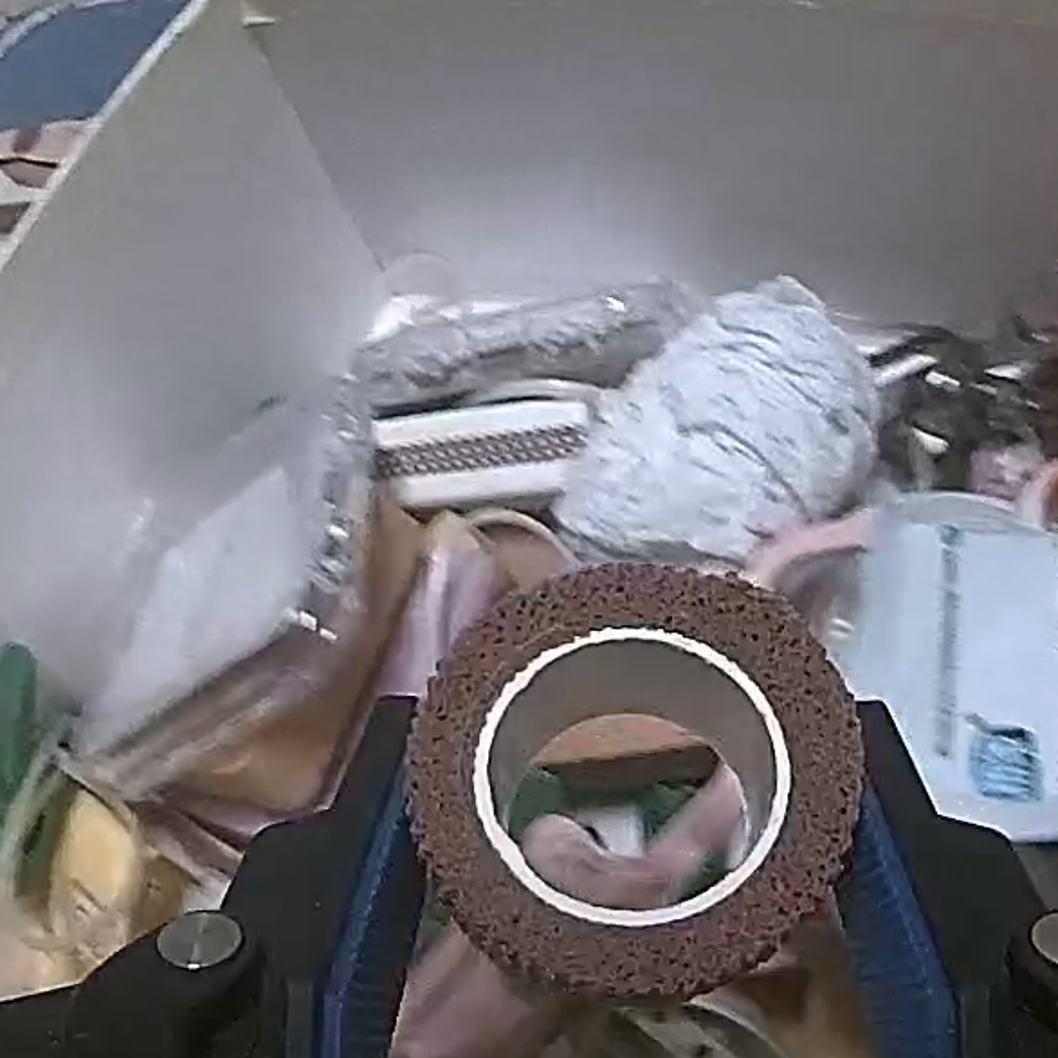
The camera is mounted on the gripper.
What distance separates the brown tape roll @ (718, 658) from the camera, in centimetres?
Around 10.6 centimetres.
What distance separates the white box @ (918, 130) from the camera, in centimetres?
Around 21.3 centimetres.
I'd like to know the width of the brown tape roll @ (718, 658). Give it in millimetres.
That'd be about 42 millimetres.
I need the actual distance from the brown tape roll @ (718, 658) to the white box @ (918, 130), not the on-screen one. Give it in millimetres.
It comes to 144 millimetres.
